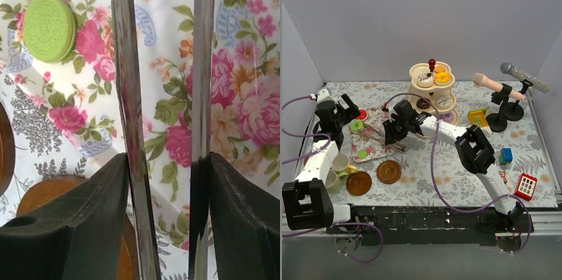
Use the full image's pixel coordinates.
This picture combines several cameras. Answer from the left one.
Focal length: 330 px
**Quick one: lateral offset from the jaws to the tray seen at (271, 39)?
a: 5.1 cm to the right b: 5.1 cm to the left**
a

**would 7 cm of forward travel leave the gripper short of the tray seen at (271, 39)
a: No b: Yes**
a

